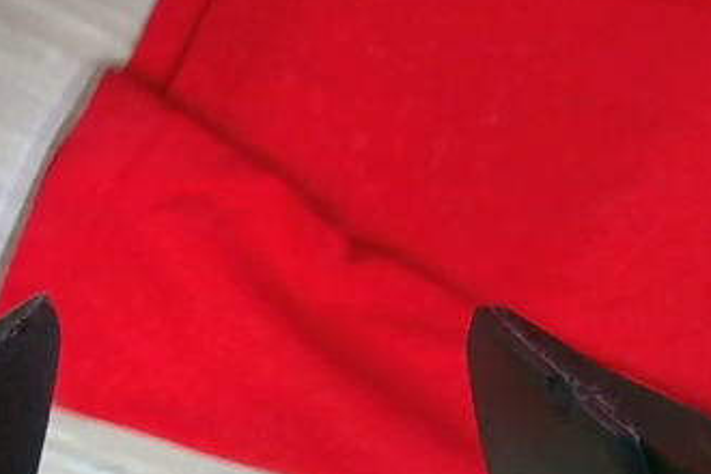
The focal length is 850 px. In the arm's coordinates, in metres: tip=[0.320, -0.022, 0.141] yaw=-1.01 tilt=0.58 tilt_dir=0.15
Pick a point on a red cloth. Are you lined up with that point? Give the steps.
Red cloth: at (556, 18)
Spot straight below the gripper: (173, 145)
Offset right in the image ~ 0.130 m
Offset up in the image ~ 0.034 m
Image right, in the arm's axes = (cos(yaw), sin(yaw)) = (cos(-1.01), sin(-1.01)) = (0.532, -0.847)
Image up, in the arm's axes = (-sin(yaw), cos(yaw)) = (0.847, 0.532)
Move = offset right * image right + offset up * image up = 0.130 * (0.532, -0.847) + 0.034 * (0.847, 0.532) = (0.098, -0.092) m
Target = tip + move = (0.320, -0.022) + (0.098, -0.092) = (0.418, -0.114) m
Length of the move = sqrt(0.098**2 + (-0.092)**2) = 0.134 m
Lined up (within 0.02 m)? 0.134 >= 0.02, so no
